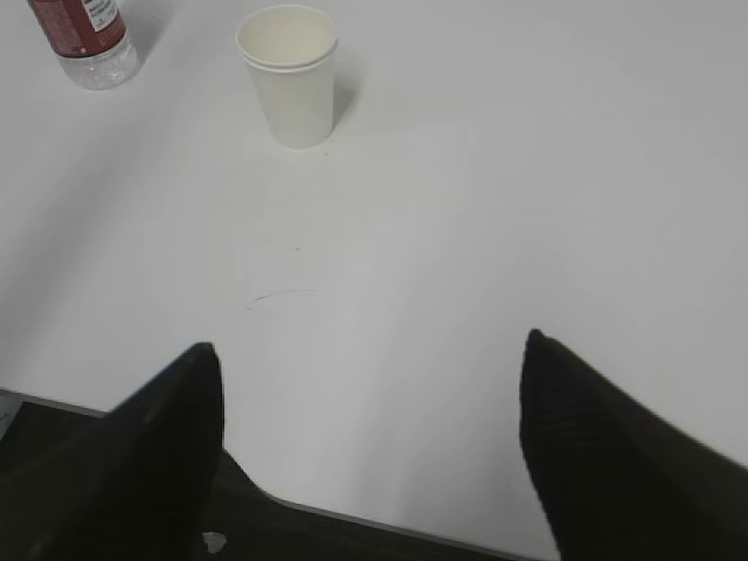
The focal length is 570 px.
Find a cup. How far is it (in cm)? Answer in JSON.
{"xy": [291, 74], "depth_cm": 39.6}
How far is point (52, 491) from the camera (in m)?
0.07
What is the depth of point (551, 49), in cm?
54.7
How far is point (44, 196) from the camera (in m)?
0.45
